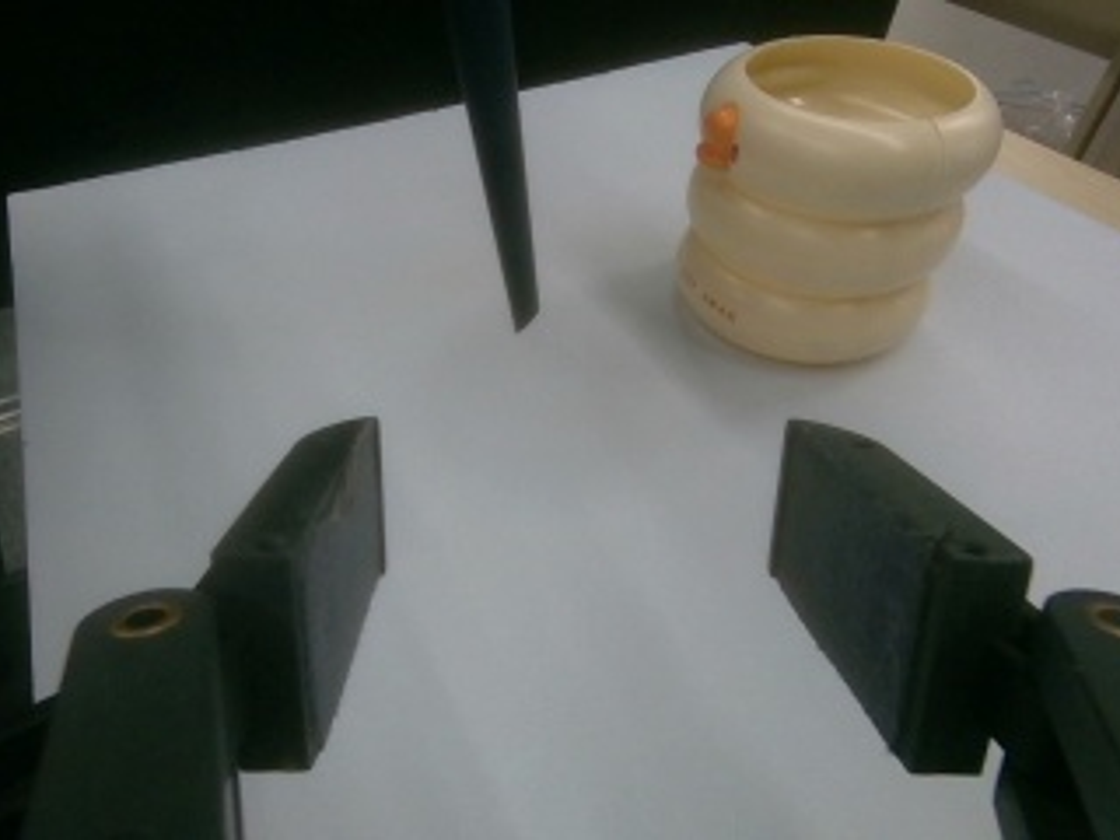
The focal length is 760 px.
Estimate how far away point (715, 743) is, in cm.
20.4
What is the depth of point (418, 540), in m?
0.25
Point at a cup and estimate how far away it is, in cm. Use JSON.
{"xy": [827, 173], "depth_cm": 24.9}
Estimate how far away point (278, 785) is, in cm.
19.8
